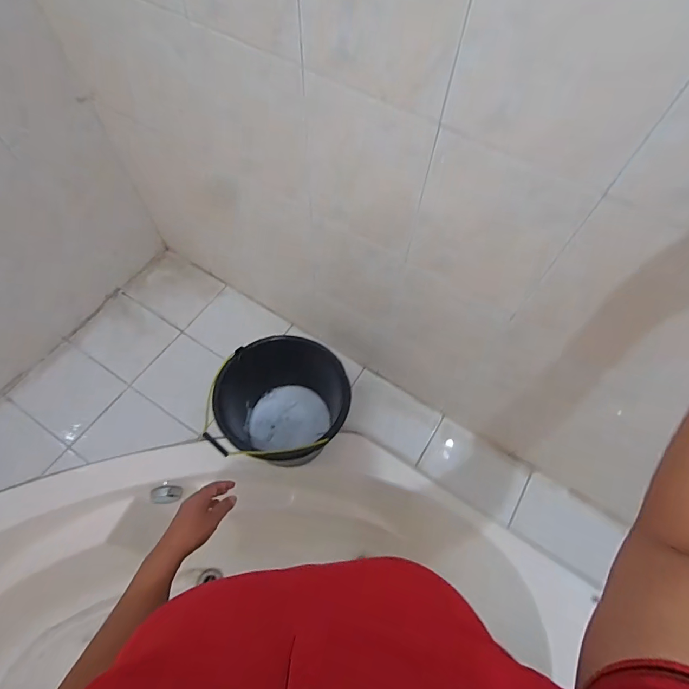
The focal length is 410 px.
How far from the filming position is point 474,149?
499 millimetres

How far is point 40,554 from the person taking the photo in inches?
39.80

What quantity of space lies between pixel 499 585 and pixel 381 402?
0.480 meters

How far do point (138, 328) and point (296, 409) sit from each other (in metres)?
0.519

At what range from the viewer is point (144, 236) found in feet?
4.056

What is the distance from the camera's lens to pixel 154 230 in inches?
49.15

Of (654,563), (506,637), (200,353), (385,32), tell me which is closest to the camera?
(654,563)

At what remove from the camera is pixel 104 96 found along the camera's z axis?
2.999ft

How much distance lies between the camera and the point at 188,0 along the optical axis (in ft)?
1.858

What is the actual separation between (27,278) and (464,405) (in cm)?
111.0

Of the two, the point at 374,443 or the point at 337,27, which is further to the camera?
the point at 374,443

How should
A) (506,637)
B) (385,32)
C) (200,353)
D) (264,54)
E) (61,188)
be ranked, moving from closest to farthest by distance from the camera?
(385,32) < (264,54) < (506,637) < (61,188) < (200,353)

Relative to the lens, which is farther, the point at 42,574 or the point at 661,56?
the point at 42,574

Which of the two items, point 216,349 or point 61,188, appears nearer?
point 61,188

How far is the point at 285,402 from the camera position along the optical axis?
1.060 metres

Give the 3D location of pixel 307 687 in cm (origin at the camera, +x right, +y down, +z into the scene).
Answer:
(-2.0, 18.4, 22.1)

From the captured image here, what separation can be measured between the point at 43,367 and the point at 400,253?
99.2 centimetres

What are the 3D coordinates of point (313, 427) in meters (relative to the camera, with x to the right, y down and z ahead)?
(-0.079, 0.209, 1.043)

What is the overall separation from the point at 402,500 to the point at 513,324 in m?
0.559

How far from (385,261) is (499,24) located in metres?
0.396

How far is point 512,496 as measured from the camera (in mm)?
1004

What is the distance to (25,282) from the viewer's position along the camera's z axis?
1.003 metres

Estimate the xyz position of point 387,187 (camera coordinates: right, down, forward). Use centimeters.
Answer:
(6.4, -23.8, 62.4)
